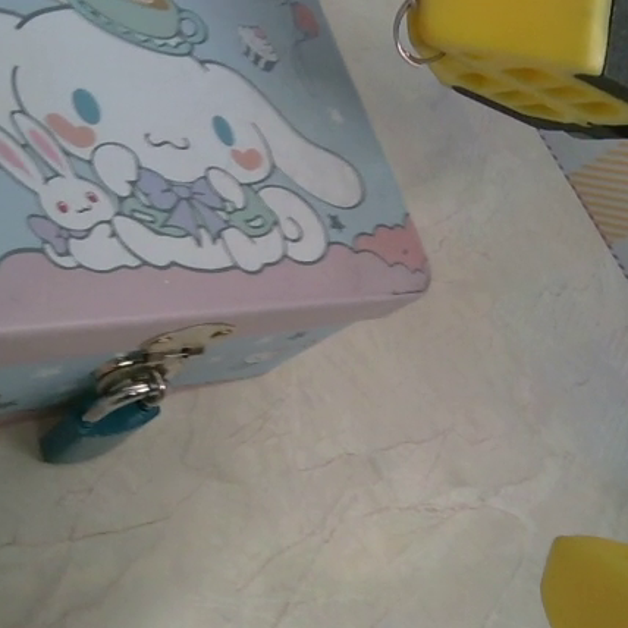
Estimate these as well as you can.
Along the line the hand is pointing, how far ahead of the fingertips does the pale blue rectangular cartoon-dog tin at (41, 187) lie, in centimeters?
That'd be 3.4 centimeters.

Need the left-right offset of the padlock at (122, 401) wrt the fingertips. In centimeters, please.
Close to 3.0 centimeters to the left.

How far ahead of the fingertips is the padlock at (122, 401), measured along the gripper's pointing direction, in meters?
About 0.047 meters, forward only.

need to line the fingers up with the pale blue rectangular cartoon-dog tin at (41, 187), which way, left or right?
Going by the photo, left.

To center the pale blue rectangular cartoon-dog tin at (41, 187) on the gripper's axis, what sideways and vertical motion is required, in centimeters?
Shift 3.7 centimeters to the left and 5.4 centimeters up.

